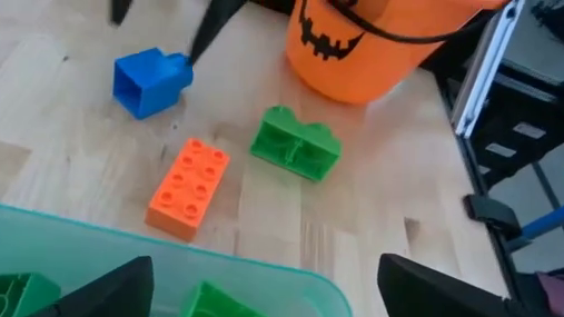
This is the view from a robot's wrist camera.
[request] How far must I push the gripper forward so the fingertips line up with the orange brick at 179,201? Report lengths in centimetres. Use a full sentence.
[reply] Depth-wise, along the approach, the orange brick at 179,201 lies in front of the fingers by 10.8 centimetres.
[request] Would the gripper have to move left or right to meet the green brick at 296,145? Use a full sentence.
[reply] To line up with the green brick at 296,145, the gripper must shift right.
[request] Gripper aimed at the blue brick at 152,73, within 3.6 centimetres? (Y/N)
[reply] N.
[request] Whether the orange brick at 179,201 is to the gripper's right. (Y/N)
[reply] N.
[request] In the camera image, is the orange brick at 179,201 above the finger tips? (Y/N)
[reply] Y.
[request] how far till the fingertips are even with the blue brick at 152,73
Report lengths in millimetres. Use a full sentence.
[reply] Projected onto the approach axis, the distance from the fingertips to the blue brick at 152,73 comes to 170 millimetres.
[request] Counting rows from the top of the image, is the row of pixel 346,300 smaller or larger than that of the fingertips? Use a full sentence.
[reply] The row number is larger for pixel 346,300.
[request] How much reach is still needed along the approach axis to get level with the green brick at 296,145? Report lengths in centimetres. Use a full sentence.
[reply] For the fingertips to be even with the green brick at 296,145, the arm must advance 16.9 centimetres.
